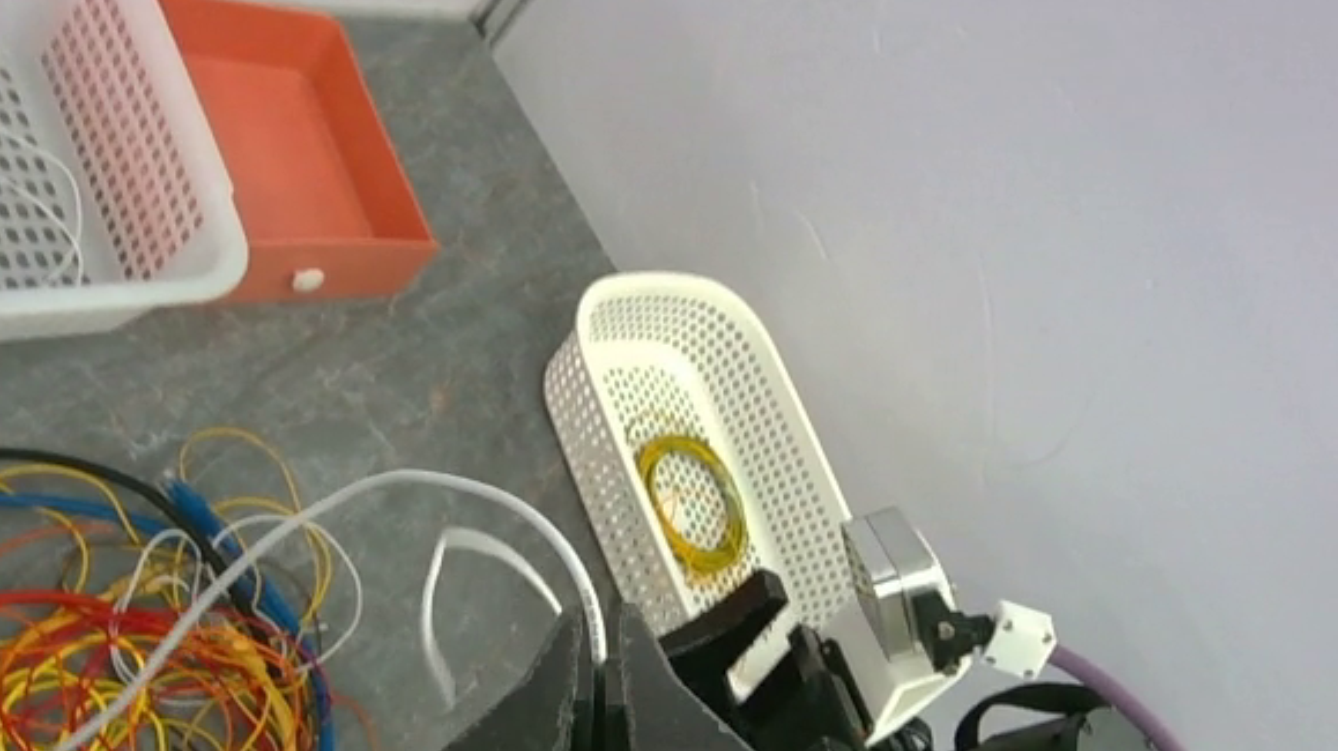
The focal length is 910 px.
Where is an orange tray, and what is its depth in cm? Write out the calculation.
Location: (329, 211)
Endpoints: (271, 8), (337, 296)
Apparent span = √((337 - 271)² + (296 - 8)²) = 295 px
Actual span ≈ 21.0 cm
Distance from the camera = focal length · actual span / apparent span = 910 · 21.0 / 295 = 64.8 cm
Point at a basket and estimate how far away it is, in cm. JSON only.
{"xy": [669, 352], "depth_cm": 83.3}
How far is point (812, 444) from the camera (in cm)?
80.4
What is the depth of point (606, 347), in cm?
78.2
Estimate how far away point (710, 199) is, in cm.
82.4
